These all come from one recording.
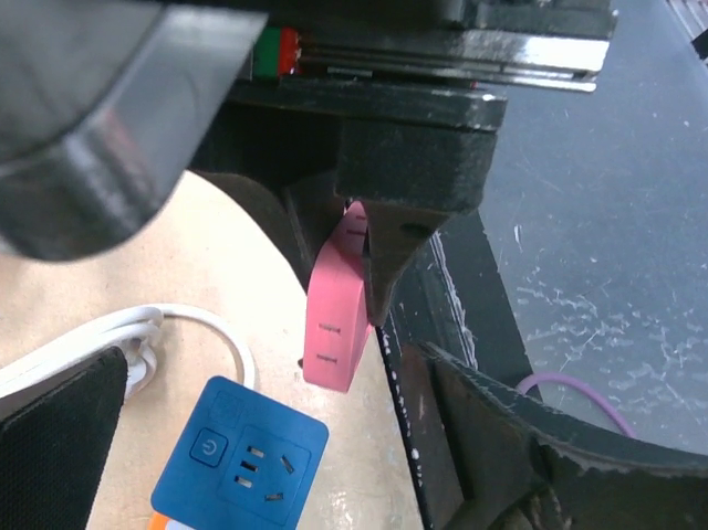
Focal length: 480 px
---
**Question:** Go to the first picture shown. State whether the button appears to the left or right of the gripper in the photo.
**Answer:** left

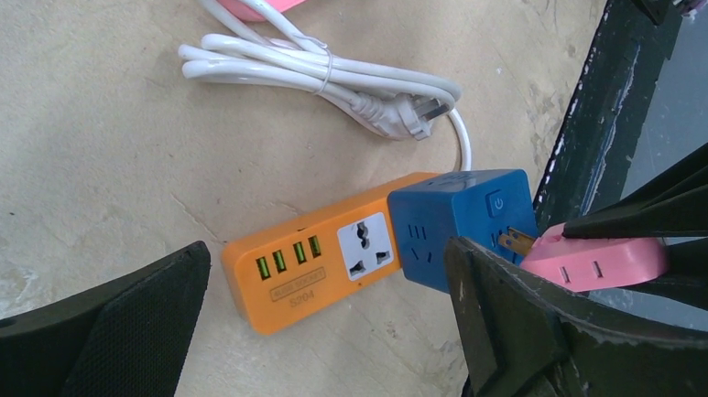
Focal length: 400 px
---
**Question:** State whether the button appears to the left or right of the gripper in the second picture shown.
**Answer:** right

